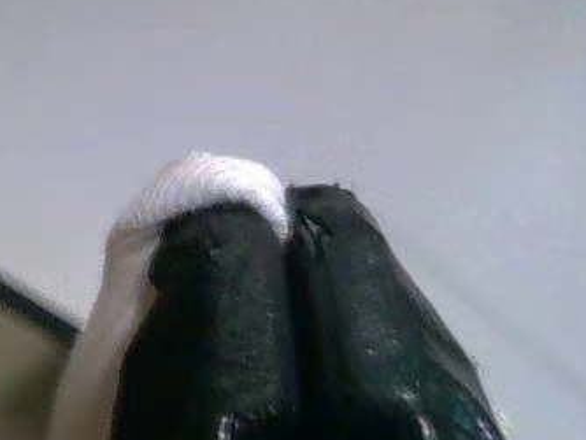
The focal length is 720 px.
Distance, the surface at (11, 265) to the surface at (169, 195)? 9.0in.
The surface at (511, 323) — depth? 13.1in.
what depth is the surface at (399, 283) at 3.0in.
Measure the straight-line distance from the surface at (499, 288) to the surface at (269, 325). 11.8in.
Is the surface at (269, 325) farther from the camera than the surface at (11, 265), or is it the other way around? The surface at (11, 265).
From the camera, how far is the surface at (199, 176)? 3.4in.
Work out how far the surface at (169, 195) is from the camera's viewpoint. 3.3in.
